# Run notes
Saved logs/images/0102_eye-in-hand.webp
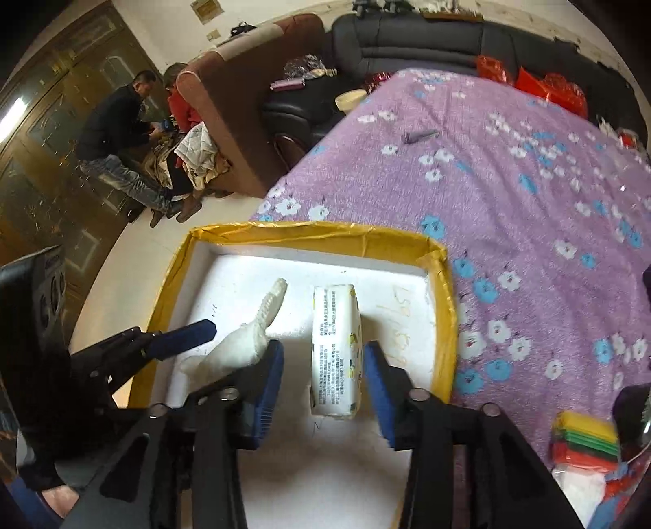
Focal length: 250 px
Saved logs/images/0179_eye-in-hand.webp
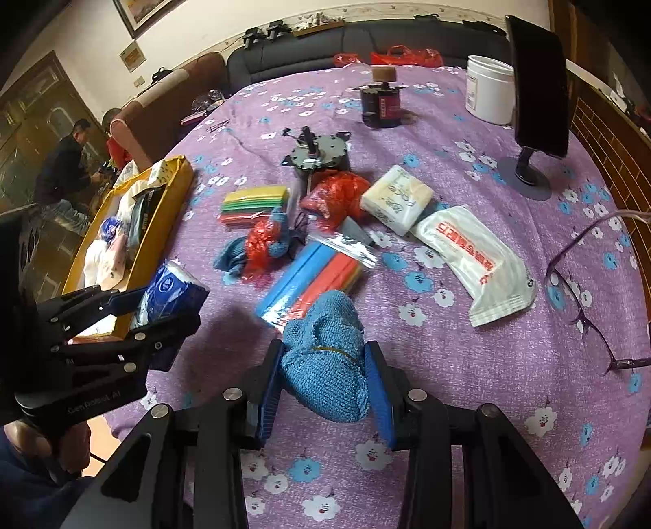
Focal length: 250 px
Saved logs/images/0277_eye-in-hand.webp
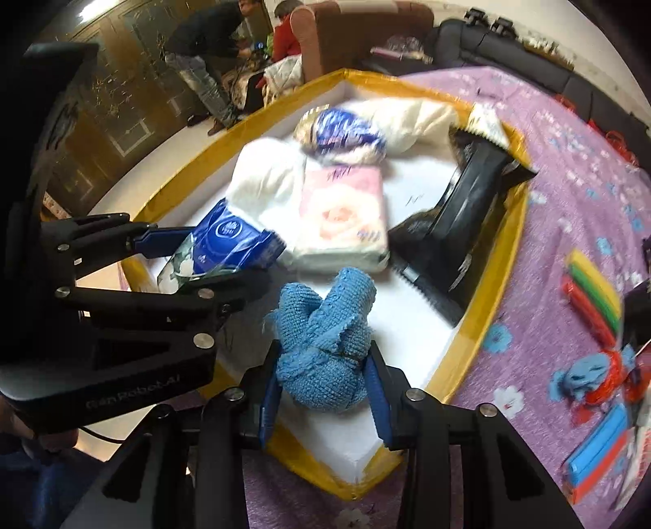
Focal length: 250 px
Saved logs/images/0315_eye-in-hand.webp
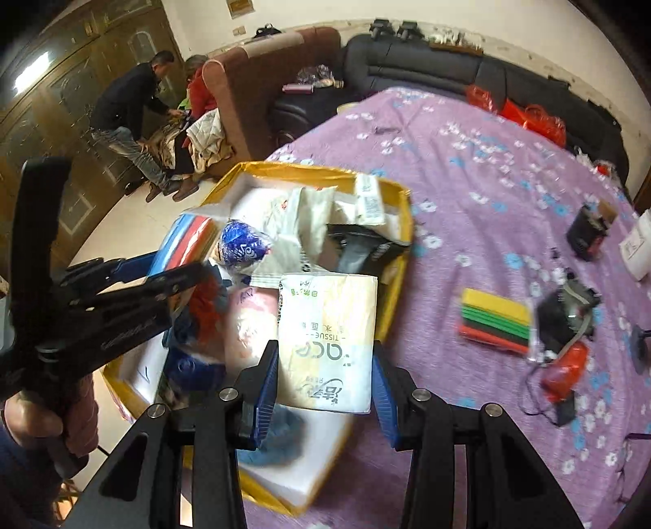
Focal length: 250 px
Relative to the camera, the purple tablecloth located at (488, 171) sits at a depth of 31 cm.
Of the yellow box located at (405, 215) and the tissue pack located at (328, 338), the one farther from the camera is the yellow box.
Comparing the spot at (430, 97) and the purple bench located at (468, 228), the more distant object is the spot at (430, 97).
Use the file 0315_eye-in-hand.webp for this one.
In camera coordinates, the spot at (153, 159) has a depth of 155 cm.
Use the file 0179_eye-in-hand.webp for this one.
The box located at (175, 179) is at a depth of 31 cm.
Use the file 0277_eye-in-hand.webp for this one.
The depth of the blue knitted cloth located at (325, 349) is 9 cm.
